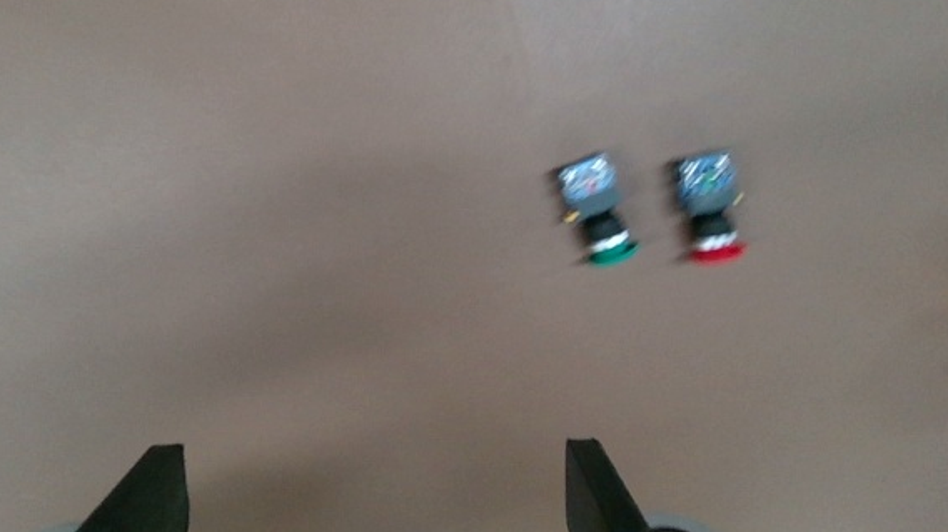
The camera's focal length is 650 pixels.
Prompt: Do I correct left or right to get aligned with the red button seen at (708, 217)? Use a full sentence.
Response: Compared with the jaws, the red button seen at (708, 217) is off to the right.

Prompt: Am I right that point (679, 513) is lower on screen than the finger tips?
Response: Yes.

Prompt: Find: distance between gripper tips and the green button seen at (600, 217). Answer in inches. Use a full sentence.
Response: The green button seen at (600, 217) sits 13.3 inches from the gripper's fingertips.

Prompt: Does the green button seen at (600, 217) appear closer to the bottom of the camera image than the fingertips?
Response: No.

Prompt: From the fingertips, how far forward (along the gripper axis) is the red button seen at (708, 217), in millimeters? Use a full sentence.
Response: The axial distance from the jaws to the red button seen at (708, 217) is 299 millimeters.

